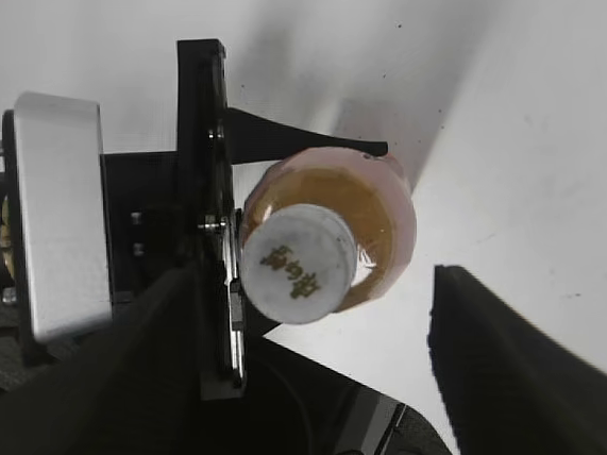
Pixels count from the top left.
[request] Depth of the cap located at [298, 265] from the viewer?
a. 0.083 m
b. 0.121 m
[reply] b. 0.121 m
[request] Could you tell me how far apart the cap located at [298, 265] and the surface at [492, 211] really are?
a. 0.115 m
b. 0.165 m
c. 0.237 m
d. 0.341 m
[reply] c. 0.237 m
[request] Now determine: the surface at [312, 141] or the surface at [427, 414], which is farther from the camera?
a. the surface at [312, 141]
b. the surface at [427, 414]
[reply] b. the surface at [427, 414]
